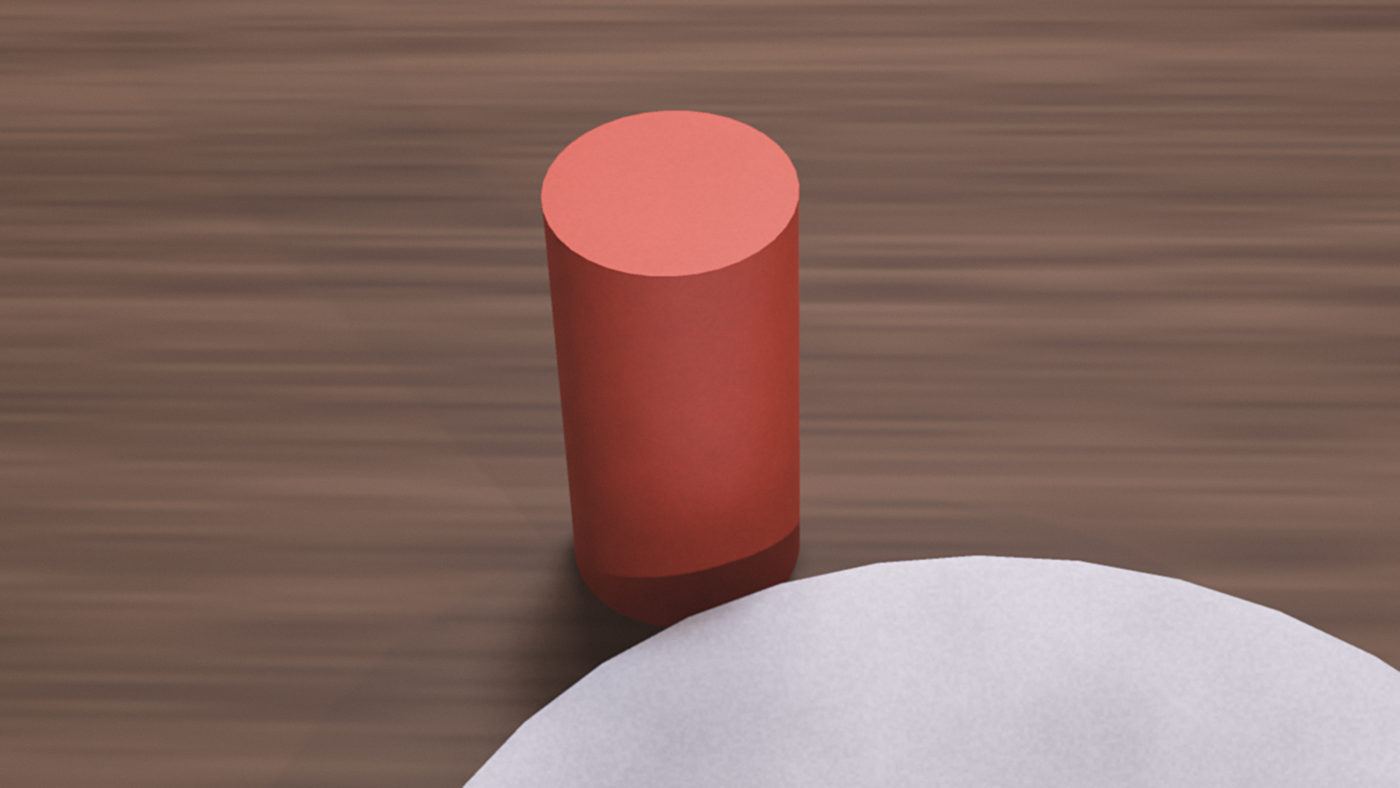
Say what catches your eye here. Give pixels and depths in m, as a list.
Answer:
- cylinder (677, 359): 0.317 m

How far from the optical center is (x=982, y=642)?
0.331 metres

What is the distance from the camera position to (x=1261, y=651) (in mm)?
326

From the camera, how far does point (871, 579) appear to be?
0.335 metres

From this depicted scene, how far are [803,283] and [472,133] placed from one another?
68 millimetres

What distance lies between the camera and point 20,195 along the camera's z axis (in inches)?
16.73

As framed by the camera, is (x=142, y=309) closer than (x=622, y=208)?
No

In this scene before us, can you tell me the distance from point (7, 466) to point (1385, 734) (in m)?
0.200

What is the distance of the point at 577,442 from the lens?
338 mm

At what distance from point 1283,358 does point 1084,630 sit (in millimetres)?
78

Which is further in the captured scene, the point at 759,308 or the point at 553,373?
the point at 553,373

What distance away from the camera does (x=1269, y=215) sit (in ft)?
1.351

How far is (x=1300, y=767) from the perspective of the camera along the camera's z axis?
0.318 metres

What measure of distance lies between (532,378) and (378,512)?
35 millimetres

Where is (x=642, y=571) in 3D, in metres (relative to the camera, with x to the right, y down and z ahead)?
(-0.008, 0.024, 0.347)

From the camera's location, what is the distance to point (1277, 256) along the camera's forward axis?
0.405 metres

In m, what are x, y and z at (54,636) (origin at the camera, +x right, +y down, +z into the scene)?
(-0.090, 0.034, 0.356)
